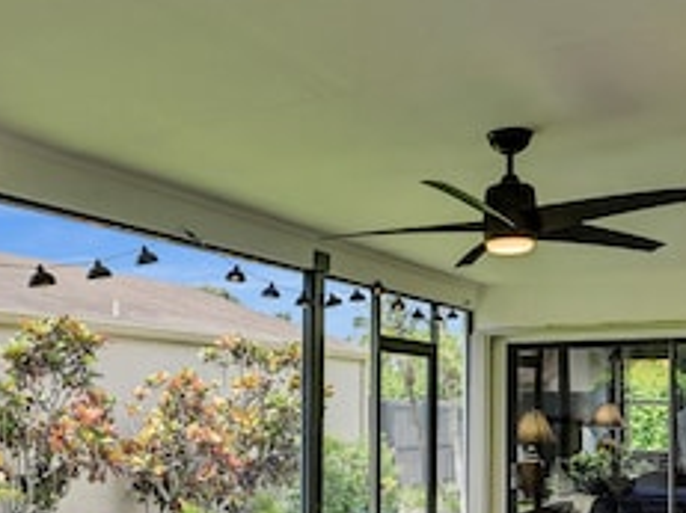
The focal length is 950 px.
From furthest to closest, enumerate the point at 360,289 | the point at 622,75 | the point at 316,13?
the point at 360,289, the point at 622,75, the point at 316,13

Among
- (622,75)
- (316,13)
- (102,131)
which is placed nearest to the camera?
(316,13)

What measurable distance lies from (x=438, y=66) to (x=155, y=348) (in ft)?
7.33

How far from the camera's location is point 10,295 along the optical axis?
3.58 metres

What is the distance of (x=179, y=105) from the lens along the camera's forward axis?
3.04 meters

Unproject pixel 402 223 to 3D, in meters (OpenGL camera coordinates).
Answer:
(0.30, 0.15, -4.98)

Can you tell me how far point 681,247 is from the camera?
5652 mm

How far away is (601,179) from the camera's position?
3995mm

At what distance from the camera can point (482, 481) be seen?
7120 mm

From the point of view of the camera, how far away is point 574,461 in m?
7.19

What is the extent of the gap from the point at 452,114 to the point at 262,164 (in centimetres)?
93

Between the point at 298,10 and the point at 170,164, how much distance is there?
5.16ft

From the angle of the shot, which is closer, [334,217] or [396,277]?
[334,217]

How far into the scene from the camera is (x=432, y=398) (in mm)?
6718

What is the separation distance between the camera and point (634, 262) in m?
6.23

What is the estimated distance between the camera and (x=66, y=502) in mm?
3835

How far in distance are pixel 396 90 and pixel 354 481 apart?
10.7ft

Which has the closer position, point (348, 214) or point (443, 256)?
point (348, 214)

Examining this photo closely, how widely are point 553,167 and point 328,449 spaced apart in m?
2.33

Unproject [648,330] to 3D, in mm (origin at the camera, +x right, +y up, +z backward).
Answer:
(2152, -548, -6781)

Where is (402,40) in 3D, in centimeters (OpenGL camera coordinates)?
(15, 54, -252)

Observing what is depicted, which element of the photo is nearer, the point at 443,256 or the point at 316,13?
the point at 316,13

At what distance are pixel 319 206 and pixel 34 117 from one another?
1647 millimetres
